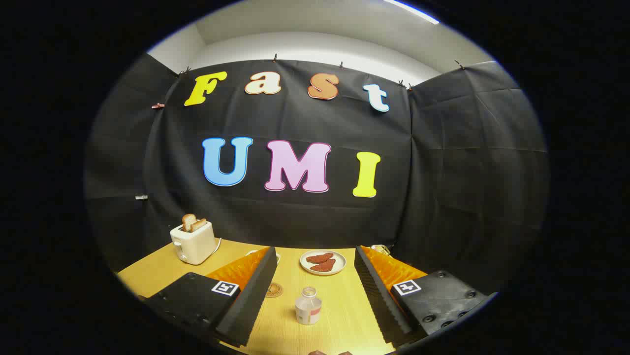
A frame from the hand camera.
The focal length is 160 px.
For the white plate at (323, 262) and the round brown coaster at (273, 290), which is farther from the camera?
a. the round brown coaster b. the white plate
b. the white plate
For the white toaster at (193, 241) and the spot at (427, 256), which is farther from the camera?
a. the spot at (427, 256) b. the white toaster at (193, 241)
a. the spot at (427, 256)
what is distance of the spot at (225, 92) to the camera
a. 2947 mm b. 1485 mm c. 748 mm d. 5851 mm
c. 748 mm
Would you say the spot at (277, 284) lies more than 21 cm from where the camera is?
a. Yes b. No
a. Yes
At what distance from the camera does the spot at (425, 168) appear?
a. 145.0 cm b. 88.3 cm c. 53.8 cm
b. 88.3 cm
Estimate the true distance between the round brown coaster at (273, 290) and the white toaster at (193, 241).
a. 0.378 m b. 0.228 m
a. 0.378 m
